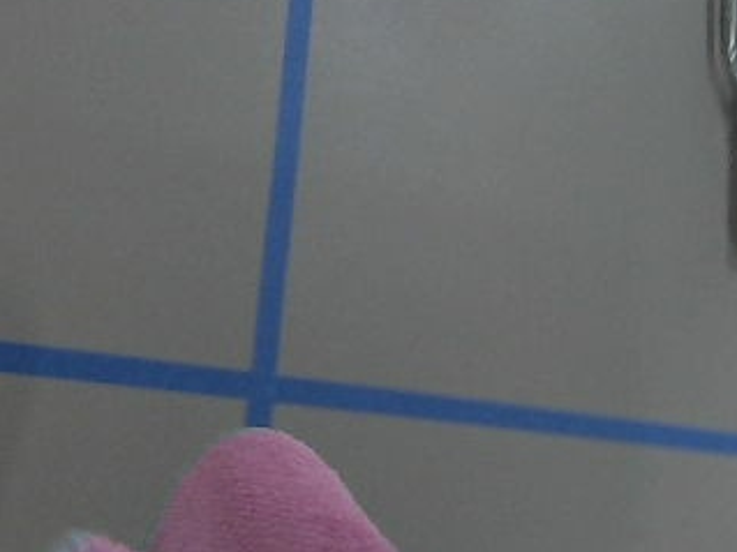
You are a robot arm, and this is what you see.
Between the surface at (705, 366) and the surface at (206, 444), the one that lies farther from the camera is the surface at (705, 366).
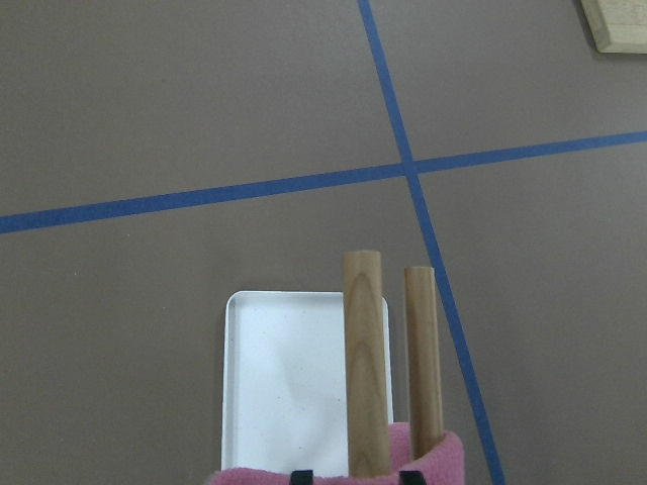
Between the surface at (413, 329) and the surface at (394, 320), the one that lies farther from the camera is the surface at (394, 320).
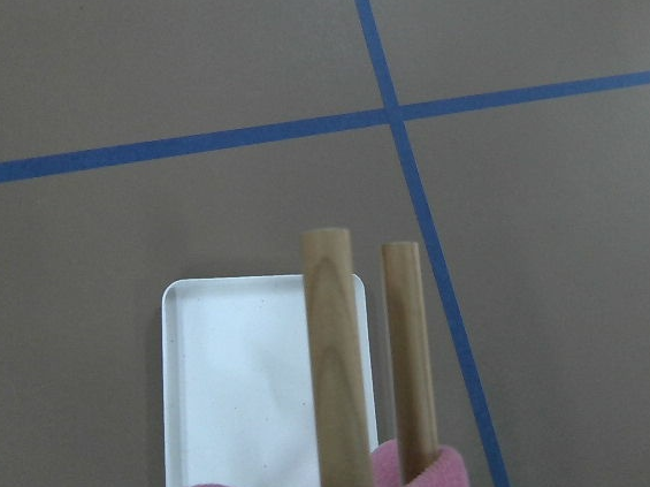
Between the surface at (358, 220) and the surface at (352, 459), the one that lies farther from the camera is the surface at (358, 220).
